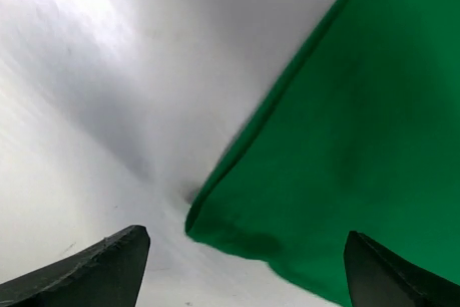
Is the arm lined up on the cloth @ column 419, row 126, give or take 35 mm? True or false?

false

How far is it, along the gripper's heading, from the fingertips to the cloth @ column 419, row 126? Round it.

The approach-axis offset between the TCP and the cloth @ column 419, row 126 is 0.03 m.

